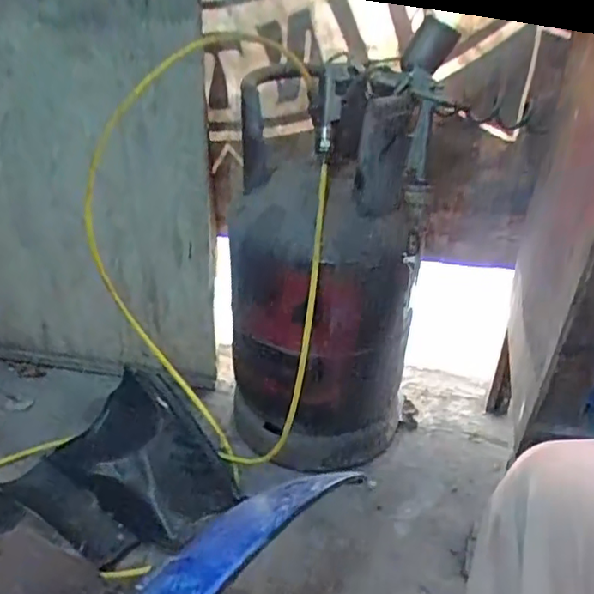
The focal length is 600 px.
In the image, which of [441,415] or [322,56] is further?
[441,415]

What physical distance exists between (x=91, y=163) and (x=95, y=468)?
49.9 cm

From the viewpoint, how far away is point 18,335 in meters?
1.25

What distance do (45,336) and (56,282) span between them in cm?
13.9

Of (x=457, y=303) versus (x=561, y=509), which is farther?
(x=457, y=303)

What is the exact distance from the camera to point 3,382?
1190 mm

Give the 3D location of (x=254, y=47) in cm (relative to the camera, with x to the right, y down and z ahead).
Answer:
(-6.6, -38.6, 92.5)

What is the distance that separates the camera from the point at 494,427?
1083 mm

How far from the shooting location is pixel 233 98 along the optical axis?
1.06 meters

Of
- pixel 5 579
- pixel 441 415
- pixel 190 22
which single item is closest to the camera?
pixel 5 579

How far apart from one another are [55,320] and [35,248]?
0.15 metres

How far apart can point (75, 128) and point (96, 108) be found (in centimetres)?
5.1

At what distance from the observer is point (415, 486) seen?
95.6 cm

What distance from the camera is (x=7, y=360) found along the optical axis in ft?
3.98

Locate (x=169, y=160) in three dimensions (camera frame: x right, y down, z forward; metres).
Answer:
(-0.212, -0.228, 0.994)

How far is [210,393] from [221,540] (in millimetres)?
572

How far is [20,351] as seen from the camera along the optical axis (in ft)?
3.96

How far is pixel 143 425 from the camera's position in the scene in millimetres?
954

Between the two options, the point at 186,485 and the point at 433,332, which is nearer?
the point at 186,485

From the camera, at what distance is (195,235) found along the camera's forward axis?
1.04 metres

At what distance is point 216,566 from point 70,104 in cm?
76.6

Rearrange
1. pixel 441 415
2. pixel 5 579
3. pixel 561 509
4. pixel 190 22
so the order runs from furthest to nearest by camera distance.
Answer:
pixel 441 415 > pixel 190 22 > pixel 5 579 > pixel 561 509

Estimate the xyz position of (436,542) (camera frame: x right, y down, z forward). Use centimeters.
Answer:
(20.3, 35.8, 87.0)
